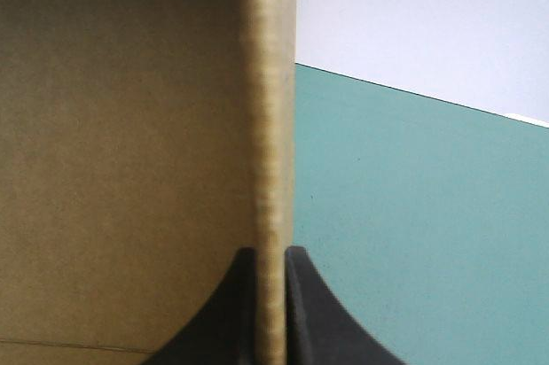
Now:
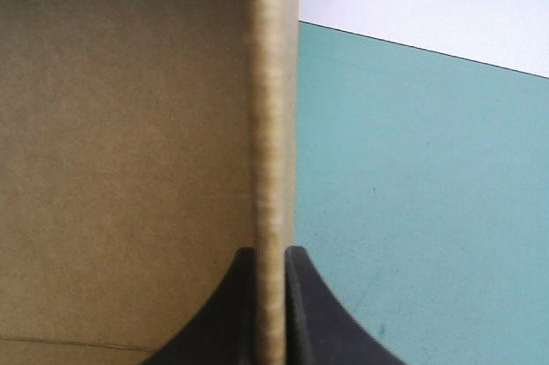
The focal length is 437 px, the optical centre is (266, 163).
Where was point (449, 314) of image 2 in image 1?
[371, 304]
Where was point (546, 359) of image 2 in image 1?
[453, 341]
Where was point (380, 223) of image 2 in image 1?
[314, 226]
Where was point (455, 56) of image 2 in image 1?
[382, 84]
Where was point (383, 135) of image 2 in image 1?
[319, 150]
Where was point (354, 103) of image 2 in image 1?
[295, 122]
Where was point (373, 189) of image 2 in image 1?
[310, 196]
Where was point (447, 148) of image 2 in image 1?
[373, 162]
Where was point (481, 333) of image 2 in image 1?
[397, 319]
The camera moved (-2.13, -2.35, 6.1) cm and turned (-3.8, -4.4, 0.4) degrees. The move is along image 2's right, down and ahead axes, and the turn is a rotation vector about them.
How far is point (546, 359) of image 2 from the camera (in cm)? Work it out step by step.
Same point in image 1: (453, 341)
Lens distortion: small
With the camera's turn undone = (453, 341) rotated by (3.8, 4.4, -0.4) degrees = (490, 312)
Disparity in x = 490 - 546 = -56 px
Pixels from centre = 490 - 266 = 224 px
Depth = (focal length * move right - pixels from centre * move ahead) / disparity = (437 * (-2.13) - 224 * 6.1) / (-56) = (-930.81 - 1366.4) / (-56) = -2297.21 / (-56) = 41.0 cm
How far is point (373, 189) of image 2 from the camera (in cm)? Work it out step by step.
Same point in image 1: (310, 196)
Lens distortion: small
With the camera's turn undone = (310, 196) rotated by (3.8, 4.4, -0.4) degrees = (344, 167)
Disparity in x = 344 - 373 = -29 px
Pixels from centre = 344 - 266 = 78 px
Depth = (focal length * move right - pixels from centre * move ahead) / disparity = (437 * (-2.13) - 78 * 6.1) / (-29) = (-930.81 - 475.8) / (-29) = -1406.61 / (-29) = 48.5 cm
